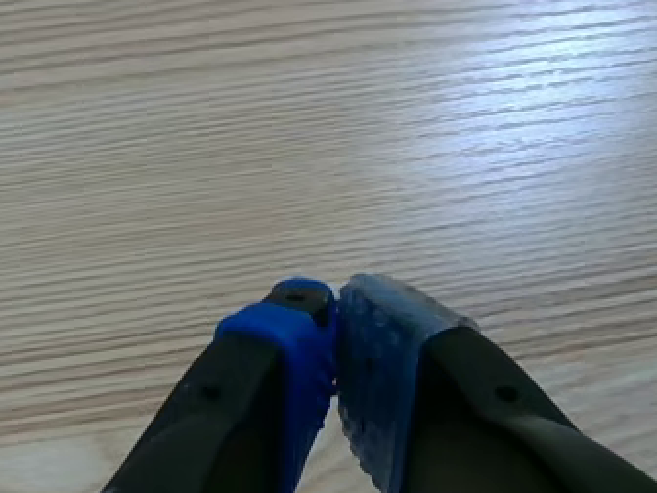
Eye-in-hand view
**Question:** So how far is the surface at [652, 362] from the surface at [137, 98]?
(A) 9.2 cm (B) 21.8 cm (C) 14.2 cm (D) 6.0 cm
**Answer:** C

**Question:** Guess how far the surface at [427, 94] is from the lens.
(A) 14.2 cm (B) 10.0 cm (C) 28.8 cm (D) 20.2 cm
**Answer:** D

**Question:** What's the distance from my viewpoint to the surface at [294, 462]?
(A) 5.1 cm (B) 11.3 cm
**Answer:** B

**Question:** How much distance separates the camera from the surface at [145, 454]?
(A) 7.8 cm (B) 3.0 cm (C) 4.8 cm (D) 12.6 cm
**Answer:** A

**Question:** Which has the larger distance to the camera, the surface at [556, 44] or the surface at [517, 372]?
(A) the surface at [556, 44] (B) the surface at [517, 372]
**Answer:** A

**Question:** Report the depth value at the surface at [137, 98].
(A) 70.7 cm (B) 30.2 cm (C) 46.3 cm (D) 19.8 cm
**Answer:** D

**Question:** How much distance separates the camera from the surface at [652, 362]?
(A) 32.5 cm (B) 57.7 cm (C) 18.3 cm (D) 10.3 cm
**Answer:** C

